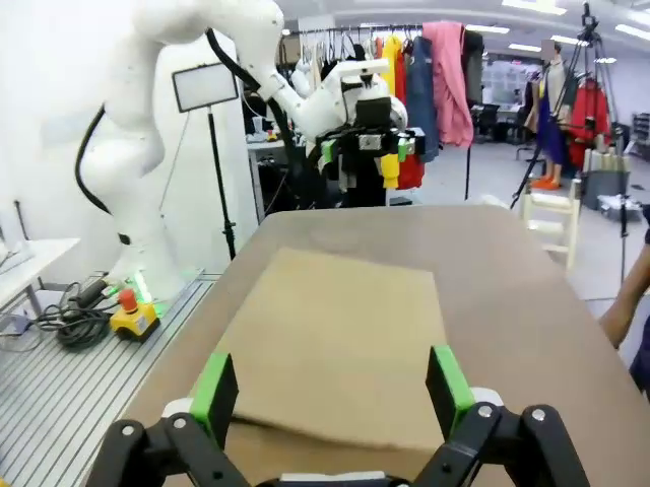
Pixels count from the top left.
1. Tell me the distance from the viewpoint to the spot at pixel (473, 103). Measure in inches. No need to be exact.
Roughly 70 inches.
2. Tell me the distance from the viewpoint to the box at (335, 345). Measure in inches. No need to be exact.
Roughly 12 inches.
3. Tell me the distance from the viewpoint to the spot at pixel (166, 433). Measure in inches. No need to be exact.
Roughly 4 inches.
4. Tell me the distance from the viewpoint to the spot at pixel (126, 86). Measure in inches. No need to be exact.
Roughly 25 inches.
